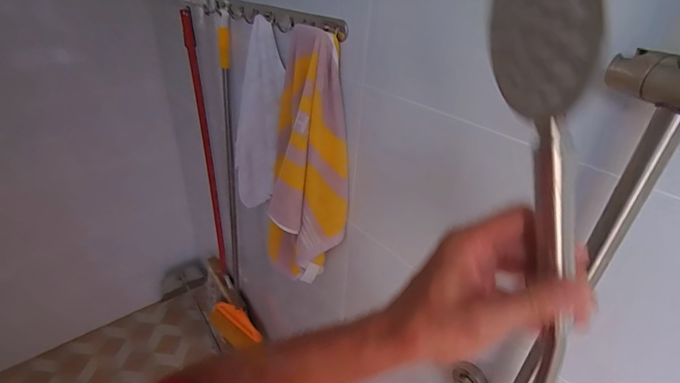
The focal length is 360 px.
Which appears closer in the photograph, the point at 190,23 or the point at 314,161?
the point at 314,161

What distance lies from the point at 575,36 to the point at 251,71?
68.8 centimetres

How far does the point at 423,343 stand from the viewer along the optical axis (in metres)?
0.241

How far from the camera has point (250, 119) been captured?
80.5 cm

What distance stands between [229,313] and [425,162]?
1.181 metres

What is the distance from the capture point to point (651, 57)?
11.91 inches

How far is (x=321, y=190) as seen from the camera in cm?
73.7

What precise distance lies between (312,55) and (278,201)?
289mm

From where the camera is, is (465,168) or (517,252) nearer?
(517,252)

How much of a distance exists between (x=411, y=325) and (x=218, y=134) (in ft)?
3.651

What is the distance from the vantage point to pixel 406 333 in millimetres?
245

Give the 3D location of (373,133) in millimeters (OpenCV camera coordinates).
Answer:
(60, -105, 659)

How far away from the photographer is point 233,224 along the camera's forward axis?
4.069ft

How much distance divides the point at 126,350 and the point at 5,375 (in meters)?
0.435

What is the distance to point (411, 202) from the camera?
66.9 centimetres

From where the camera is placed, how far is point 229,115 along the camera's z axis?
1.031 metres

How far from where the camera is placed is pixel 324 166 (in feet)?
2.336

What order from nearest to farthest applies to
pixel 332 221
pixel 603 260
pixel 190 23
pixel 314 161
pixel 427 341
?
pixel 427 341 → pixel 603 260 → pixel 314 161 → pixel 332 221 → pixel 190 23

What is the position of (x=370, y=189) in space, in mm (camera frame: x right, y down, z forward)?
(60, -5, 718)

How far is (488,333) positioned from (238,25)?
0.899 meters

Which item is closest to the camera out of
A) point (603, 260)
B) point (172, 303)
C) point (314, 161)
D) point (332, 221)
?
point (603, 260)

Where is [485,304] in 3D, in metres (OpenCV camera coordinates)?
(0.092, 0.072, 0.234)
